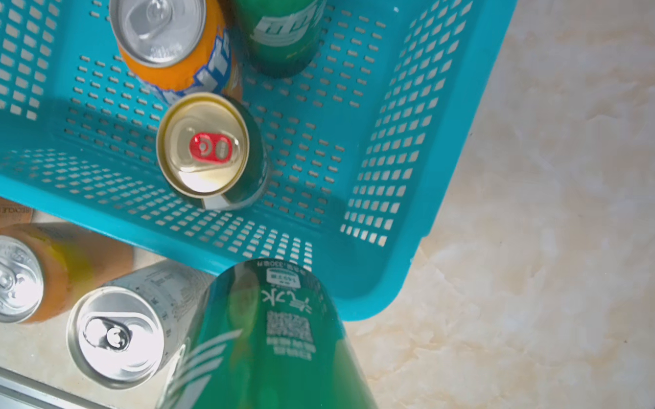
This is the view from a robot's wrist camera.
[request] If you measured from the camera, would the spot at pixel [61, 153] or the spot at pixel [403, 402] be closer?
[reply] the spot at pixel [61, 153]
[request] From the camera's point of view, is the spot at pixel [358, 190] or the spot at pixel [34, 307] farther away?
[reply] the spot at pixel [358, 190]
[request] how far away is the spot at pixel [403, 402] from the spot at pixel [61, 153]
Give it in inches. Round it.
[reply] 15 inches
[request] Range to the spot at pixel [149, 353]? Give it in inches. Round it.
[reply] 6 inches
